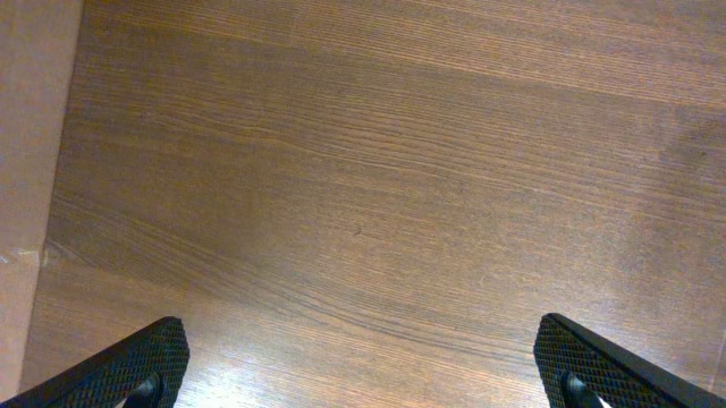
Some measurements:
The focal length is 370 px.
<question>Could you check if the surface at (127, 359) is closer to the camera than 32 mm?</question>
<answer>No.</answer>
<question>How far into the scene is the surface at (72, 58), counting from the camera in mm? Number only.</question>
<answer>418</answer>
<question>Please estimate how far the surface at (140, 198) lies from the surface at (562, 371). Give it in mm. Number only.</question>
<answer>438</answer>
